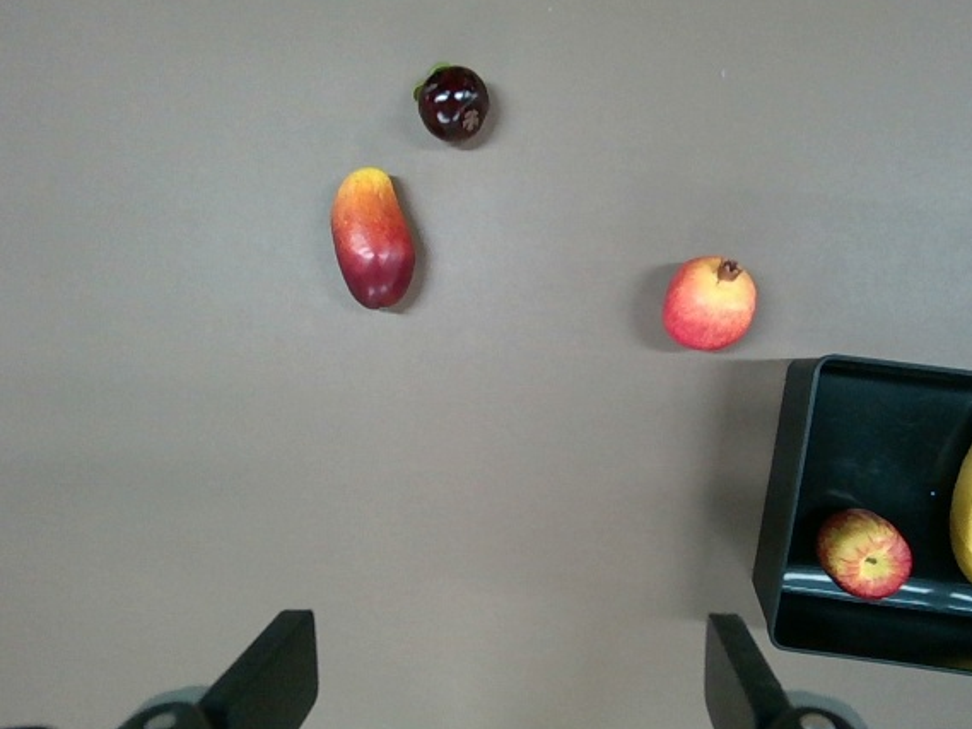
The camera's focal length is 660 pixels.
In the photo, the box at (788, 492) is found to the right of the gripper.
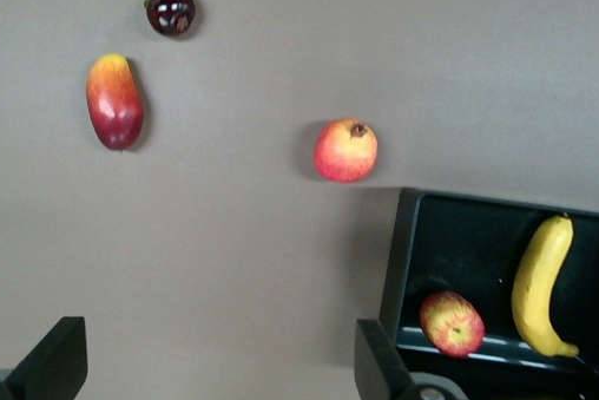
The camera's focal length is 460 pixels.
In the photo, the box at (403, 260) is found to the right of the gripper.
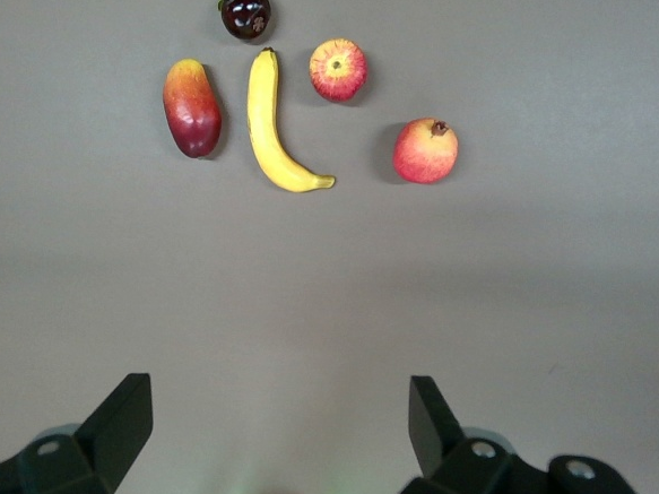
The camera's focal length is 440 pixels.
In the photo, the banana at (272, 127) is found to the left of the gripper.
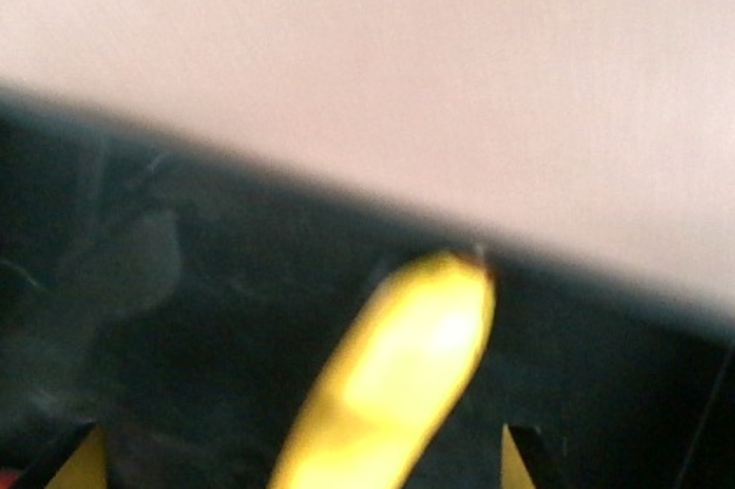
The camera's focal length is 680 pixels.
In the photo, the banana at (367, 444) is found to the right of the gripper.
